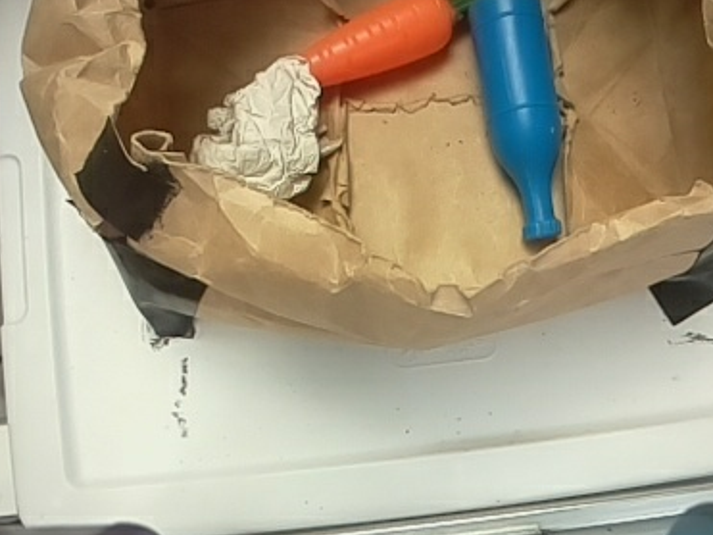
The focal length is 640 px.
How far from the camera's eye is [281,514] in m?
0.273

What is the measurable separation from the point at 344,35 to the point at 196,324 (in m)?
0.145

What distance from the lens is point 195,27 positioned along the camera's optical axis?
0.318 m

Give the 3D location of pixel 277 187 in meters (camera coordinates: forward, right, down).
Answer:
(0.263, -0.032, -0.032)

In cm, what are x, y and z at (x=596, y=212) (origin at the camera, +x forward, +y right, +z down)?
(27.9, 10.7, -2.5)

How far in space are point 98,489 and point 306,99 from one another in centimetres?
19.7

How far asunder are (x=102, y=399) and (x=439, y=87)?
214 millimetres

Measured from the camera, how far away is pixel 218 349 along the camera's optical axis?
0.961 ft

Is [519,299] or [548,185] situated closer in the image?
[519,299]

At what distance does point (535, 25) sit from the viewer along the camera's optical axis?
0.278 meters

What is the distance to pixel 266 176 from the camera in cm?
26.2

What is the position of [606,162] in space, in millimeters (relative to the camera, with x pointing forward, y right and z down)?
(289, 114, -49)

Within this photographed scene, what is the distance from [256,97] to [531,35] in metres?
0.120

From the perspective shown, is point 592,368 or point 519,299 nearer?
point 519,299

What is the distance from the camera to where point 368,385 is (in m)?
0.283

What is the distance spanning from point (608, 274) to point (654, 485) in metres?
0.135

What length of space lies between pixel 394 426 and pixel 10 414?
181mm

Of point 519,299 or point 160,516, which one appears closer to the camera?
point 519,299

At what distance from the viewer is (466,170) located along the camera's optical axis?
29.9cm

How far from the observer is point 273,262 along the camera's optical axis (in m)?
0.173

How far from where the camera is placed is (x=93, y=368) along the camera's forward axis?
297 mm
